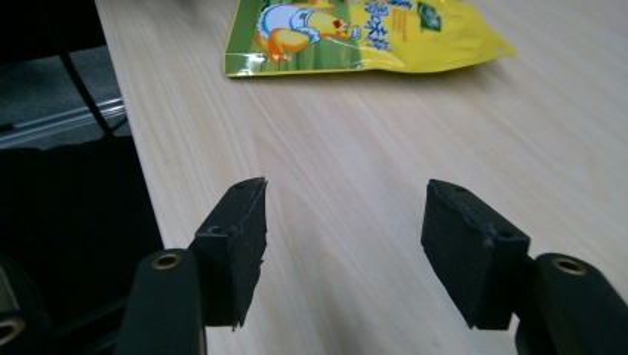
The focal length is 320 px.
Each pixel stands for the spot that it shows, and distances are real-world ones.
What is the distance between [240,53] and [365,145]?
111 mm

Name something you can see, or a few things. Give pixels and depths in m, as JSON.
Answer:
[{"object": "pouch", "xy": [363, 37], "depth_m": 0.236}]

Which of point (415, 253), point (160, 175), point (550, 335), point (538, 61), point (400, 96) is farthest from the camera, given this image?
point (538, 61)

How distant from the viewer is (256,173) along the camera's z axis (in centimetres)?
19.1

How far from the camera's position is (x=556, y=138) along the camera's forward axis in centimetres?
21.2

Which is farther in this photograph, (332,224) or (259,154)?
(259,154)

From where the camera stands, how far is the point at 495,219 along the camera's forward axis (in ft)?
0.245

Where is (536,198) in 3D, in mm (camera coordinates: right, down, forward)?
(130, 13, 186)

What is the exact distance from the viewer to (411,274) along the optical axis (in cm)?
16.0

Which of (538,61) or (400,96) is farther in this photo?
(538,61)

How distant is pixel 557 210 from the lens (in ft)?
0.595

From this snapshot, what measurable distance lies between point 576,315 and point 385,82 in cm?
20.8

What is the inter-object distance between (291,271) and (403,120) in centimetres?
12.6

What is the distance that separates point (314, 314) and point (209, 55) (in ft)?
0.678

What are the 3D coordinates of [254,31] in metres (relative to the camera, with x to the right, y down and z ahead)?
(-0.044, -0.107, 0.237)

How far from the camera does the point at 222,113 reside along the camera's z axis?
217 mm

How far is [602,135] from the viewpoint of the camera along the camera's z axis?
0.702 ft

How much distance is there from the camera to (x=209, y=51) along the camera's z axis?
10.03 inches
